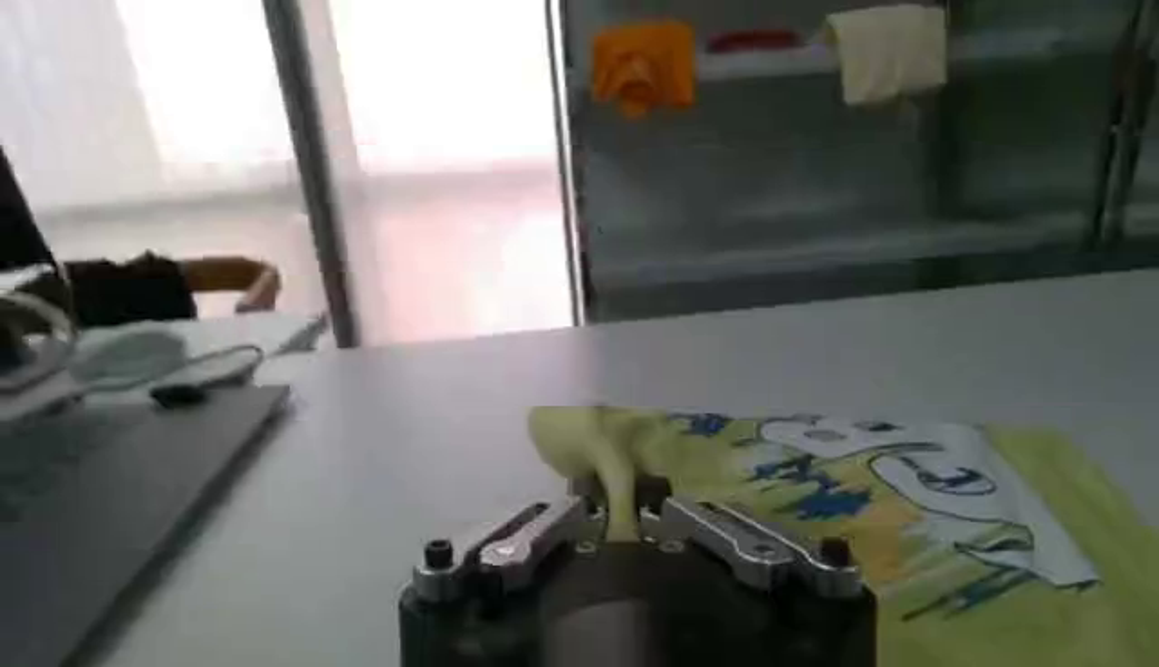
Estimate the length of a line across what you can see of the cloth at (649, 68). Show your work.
True size ≈ 18.0 cm
Opposite edges: (593, 68), (694, 68)
Size in pixels = 694 - 593 = 101 px
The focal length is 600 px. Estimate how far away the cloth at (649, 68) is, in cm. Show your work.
Distance = focal length · true size / size in pixels = 600 · 18.0 / 101 = 106.9 cm
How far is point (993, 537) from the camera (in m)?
0.26
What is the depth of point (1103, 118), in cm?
104.9
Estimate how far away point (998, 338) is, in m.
0.49
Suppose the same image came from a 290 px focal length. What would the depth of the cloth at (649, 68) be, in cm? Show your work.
Distance = focal length · true size / size in pixels = 290 · 18.0 / 101 = 51.7 cm
